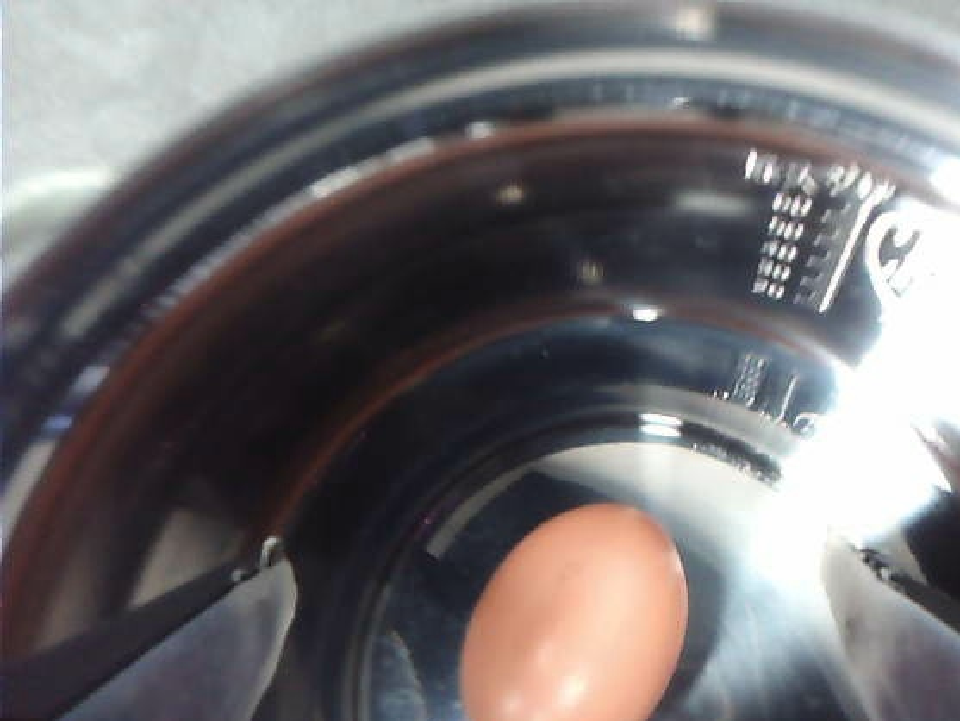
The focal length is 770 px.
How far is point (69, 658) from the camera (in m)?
0.088
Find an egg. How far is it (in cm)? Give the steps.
Location: (574, 633)
Edge pixels: (486, 585), (663, 695)
Span in the image = sqrt((663 - 486)^2 + (695 - 585)^2) = 208 px
True span ≈ 4.2 cm
Distance from the camera = focal length * true span / span in the image = 770 * 4.2 / 208 = 15.5 cm
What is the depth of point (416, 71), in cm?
14.7
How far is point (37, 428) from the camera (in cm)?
13.6
